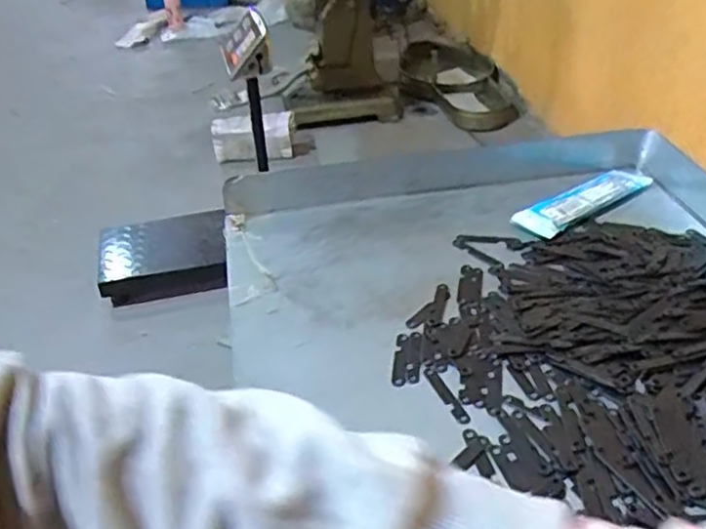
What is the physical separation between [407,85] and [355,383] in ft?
8.226

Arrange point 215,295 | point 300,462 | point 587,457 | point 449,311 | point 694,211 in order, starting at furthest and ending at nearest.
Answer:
point 215,295
point 694,211
point 449,311
point 587,457
point 300,462

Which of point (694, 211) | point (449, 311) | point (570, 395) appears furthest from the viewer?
point (694, 211)

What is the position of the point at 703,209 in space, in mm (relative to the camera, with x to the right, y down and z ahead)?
(289, -46, 603)

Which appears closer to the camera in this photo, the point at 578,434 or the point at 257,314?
the point at 578,434

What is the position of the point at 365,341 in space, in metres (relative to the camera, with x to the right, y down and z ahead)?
(0.009, 0.054, 0.497)

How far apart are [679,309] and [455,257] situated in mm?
166

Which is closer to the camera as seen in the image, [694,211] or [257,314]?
[257,314]

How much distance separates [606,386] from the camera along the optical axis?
17.46 inches

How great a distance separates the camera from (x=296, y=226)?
0.625 metres

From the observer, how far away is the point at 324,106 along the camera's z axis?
8.718 ft

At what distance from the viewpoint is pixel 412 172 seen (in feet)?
2.212

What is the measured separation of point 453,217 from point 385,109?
2003 mm

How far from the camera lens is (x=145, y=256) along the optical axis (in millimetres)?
1842

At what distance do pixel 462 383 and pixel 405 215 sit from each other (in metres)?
0.217

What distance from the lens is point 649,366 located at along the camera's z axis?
45.3cm

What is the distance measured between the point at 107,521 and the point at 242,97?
7.648 feet

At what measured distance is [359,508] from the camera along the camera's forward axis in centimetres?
25.9

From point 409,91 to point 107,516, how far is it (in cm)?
270.2

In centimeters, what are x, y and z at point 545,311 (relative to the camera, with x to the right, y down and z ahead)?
(13.5, 3.3, 50.7)

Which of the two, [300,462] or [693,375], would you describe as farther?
[693,375]

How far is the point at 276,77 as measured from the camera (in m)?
2.669

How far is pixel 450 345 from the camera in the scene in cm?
48.2
